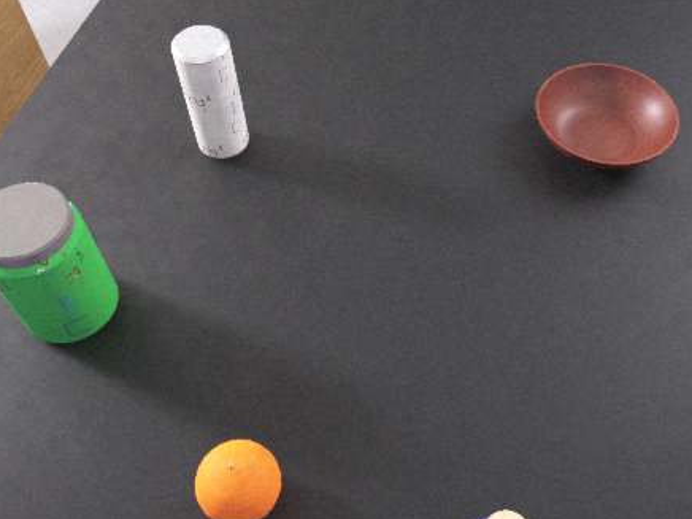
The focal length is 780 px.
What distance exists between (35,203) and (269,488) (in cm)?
28.9

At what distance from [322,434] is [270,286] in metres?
0.157

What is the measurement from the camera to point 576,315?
70.1cm

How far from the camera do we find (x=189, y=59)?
2.370 feet

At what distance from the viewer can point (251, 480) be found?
570mm

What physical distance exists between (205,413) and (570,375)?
1.034 ft

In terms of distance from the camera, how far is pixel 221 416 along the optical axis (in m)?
0.660

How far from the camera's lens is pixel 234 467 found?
1.879 ft

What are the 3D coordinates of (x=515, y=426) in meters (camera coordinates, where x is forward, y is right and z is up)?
(0.642, 0.142, -0.140)

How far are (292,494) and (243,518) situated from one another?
0.188 ft

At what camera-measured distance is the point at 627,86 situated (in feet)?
2.742

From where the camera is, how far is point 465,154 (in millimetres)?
820

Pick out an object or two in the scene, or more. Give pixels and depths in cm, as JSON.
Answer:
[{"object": "jar", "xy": [43, 261], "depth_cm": 61.7}, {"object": "bowl", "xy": [607, 116], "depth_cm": 83.9}, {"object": "can", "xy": [211, 89], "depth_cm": 74.9}]

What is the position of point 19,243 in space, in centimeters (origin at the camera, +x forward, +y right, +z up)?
(61.2, -24.7, 1.2)

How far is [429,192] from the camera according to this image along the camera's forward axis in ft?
2.598
